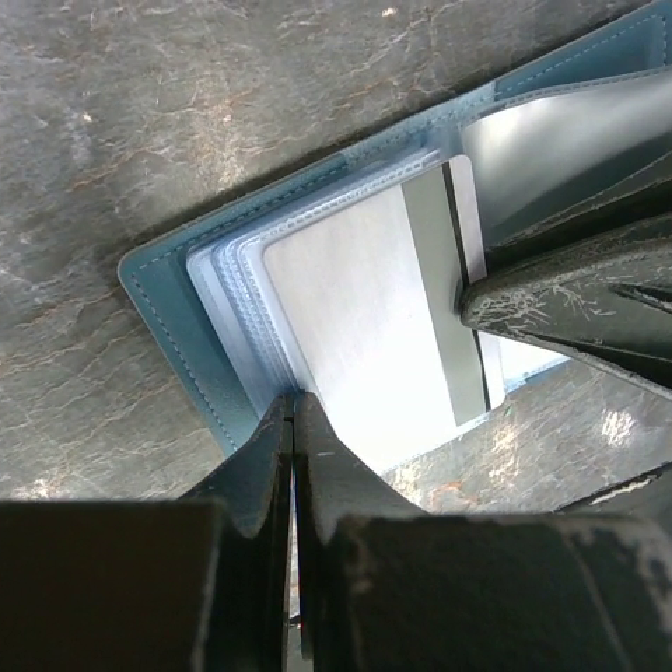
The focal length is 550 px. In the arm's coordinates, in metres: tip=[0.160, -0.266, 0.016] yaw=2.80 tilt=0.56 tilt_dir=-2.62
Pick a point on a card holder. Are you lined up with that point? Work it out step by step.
Card holder: at (636, 42)
Spot straight below the gripper: (280, 391)
Error right in the picture ≈ 0.103 m
Error up in the picture ≈ 0.091 m
Picture right, in the arm's axes = (cos(yaw), sin(yaw)) = (cos(2.80), sin(2.80)) = (-0.942, 0.335)
Picture up, in the arm's axes = (-sin(yaw), cos(yaw)) = (-0.335, -0.942)
Move = error right × picture right + error up × picture up = 0.103 × (-0.942, 0.335) + 0.091 × (-0.335, -0.942) = (-0.128, -0.051) m
Target = tip + move = (0.160, -0.266) + (-0.128, -0.051) = (0.032, -0.317) m
Length of the move = √((-0.128)² + (-0.051)²) = 0.138 m
Lined up (within 0.02 m)? 0.138 ≥ 0.02, so no
